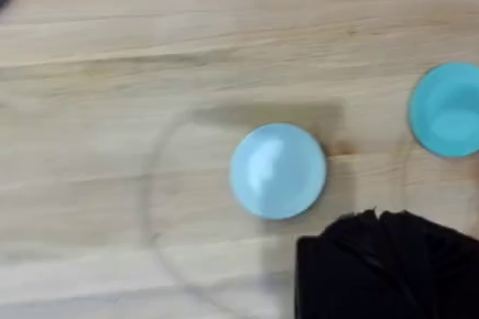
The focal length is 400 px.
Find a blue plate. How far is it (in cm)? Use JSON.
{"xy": [279, 161], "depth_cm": 49.1}
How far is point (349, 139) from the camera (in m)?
0.50
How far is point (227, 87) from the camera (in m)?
0.48
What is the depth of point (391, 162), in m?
0.50
